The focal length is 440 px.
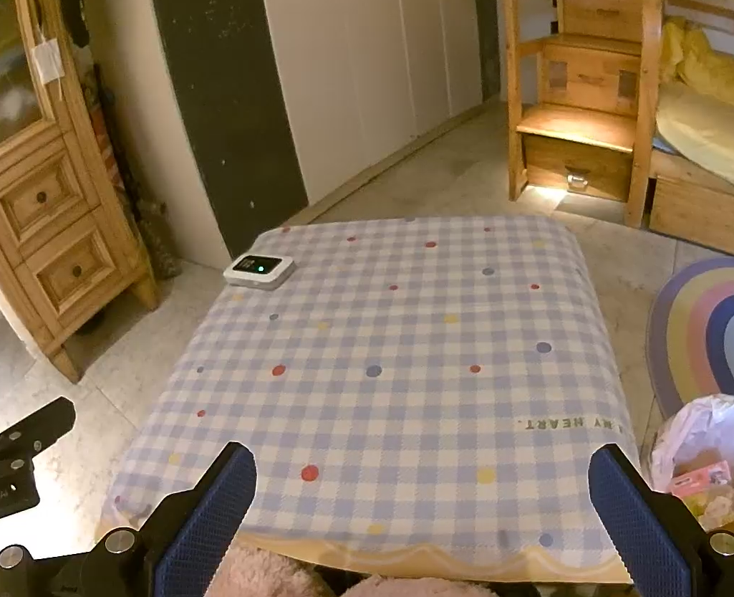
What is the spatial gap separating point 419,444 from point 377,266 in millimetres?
264

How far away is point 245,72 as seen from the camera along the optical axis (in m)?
1.184

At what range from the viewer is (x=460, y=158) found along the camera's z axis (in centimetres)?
189.3

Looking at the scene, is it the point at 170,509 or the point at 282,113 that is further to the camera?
the point at 282,113

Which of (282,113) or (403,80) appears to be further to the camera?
(403,80)

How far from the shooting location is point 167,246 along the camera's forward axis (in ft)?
5.032

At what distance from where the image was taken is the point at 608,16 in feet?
4.618

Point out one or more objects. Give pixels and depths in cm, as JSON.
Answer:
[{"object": "pink packet", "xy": [702, 478], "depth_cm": 44.2}]

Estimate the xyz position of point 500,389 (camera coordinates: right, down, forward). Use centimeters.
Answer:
(11.4, 7.8, 36.2)

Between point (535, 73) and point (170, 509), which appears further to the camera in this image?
point (535, 73)

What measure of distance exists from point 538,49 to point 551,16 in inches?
46.41

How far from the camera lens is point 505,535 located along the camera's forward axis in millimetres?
256

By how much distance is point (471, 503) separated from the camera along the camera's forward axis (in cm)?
28.4

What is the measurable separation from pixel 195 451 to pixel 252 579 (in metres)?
0.159

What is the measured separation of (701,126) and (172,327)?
5.674 feet

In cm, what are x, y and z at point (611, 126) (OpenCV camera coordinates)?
(82.9, -62.2, 129.3)

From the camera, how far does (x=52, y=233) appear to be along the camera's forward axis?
3.280ft

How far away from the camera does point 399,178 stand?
5.971 feet
